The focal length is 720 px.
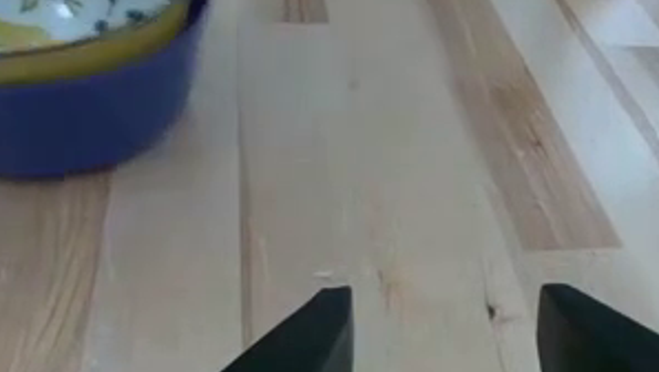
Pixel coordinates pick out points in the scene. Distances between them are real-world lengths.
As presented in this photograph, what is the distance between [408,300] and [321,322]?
0.138 m

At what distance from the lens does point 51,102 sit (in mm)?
224

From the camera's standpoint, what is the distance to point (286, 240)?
242 millimetres

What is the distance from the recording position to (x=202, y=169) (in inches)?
10.49

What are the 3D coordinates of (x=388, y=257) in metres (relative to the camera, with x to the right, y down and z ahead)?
(0.020, 0.024, 0.238)

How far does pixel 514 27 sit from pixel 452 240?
0.164m

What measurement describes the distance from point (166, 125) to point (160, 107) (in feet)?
0.053

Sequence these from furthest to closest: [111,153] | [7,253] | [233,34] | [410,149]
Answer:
[233,34] → [410,149] → [111,153] → [7,253]

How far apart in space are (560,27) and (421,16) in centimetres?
7.4

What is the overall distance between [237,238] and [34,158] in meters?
0.071

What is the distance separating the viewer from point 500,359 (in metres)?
0.209

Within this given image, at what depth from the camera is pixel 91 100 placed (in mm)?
231

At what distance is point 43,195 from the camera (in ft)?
0.822

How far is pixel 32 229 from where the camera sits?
23.9 cm

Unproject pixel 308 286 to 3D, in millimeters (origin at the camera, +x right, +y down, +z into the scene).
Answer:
(-6, 32, 227)

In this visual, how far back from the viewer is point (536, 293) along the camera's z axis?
0.751 ft

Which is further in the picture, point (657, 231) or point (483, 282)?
point (657, 231)

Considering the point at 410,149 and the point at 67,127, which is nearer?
the point at 67,127

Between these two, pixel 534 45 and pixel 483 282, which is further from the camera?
pixel 534 45

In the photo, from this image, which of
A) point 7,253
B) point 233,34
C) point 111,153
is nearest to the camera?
point 7,253

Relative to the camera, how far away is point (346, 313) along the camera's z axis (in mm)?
95

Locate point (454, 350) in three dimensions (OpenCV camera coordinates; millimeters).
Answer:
(38, 49, 211)

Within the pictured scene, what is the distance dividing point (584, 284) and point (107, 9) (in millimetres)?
207
